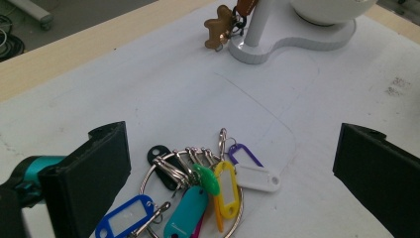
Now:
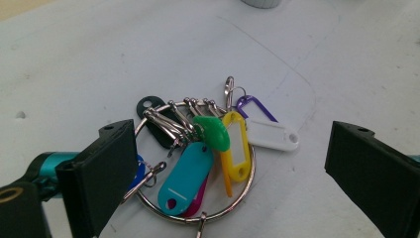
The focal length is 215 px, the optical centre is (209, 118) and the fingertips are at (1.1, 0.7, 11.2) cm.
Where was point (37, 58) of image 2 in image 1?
[69, 113]
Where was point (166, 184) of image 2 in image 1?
[171, 222]
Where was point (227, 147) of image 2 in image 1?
[218, 192]
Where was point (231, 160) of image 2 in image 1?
[222, 200]
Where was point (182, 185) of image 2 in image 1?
[183, 222]
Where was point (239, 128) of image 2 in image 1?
[229, 174]
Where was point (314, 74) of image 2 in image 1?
[295, 123]
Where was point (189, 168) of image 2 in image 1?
[189, 207]
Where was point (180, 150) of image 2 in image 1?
[182, 192]
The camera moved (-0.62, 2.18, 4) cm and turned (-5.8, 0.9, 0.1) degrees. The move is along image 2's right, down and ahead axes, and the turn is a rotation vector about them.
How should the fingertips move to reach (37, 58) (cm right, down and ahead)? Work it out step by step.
In image 1: (69, 113)
Lens distortion: small
Without the rotation = (69, 113) rotated by (5.8, -0.9, -0.1) degrees = (63, 91)
Disparity in y = 91 - 58 = 33 px
Pixels from centre = 91 - 118 = -27 px
Depth = (focal length · move down - pixels from centre · move ahead) / disparity = (215 · 2.18 - (-27) · 4) / 33 = (468.7 - (-108)) / 33 = 576.7 / 33 = 17.5 cm
Right of the camera = (x - centre x) · depth / focal length = (37 - 209) · 17.5 / 215 = -14.0 cm
Down from the camera = (y - centre y) · depth / focal length = (58 - 118) · 17.5 / 215 = -4.9 cm
From the fingertips = (right, down, depth) - fingertips = (-14.0, -4.9, 17.5) - (1.1, 0.7, 11.2) = (-15.1, -5.6, 6.3) cm
Between the fingers? no
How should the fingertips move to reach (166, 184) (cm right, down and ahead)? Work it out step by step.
In image 1: (171, 222)
Lens distortion: small
Without the rotation = (171, 222) rotated by (5.8, -0.9, -0.1) degrees = (169, 197)
Disparity in y = 197 - 184 = 13 px
Pixels from centre = 197 - 118 = 79 px
Depth = (focal length · move down - pixels from centre · move ahead) / disparity = (215 · 2.18 - 79 · 4) / 13 = (468.7 - 316) / 13 = 152.7 / 13 = 11.7 cm
Right of the camera = (x - centre x) · depth / focal length = (166 - 209) · 11.7 / 215 = -2.3 cm
Down from the camera = (y - centre y) · depth / focal length = (184 - 118) · 11.7 / 215 = 3.6 cm
From the fingertips = (right, down, depth) - fingertips = (-2.3, 3.6, 11.7) - (1.1, 0.7, 11.2) = (-3.4, 2.9, 0.5) cm
Between the fingers? no
